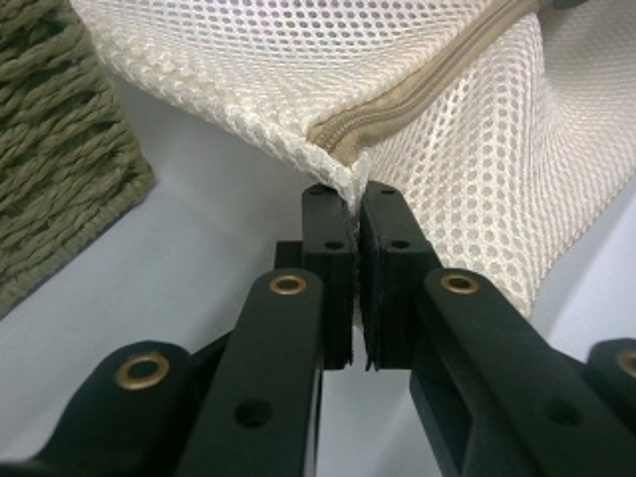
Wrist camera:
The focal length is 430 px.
- camera to point (376, 332) distance pls
(in cm)
- 8.5 cm.
- camera to point (82, 217) distance pls
(in cm)
- 12.9 cm.
- camera to point (203, 152) distance pls
(in cm)
- 16.0 cm.
- camera to point (60, 368) distance pls
(in cm)
- 12.0 cm.
- camera to point (326, 328) distance pls
(in cm)
- 8.3 cm.
- camera to point (146, 384) distance pls
(in cm)
- 5.8 cm.
- depth of point (265, 259)
(in cm)
- 14.1 cm.
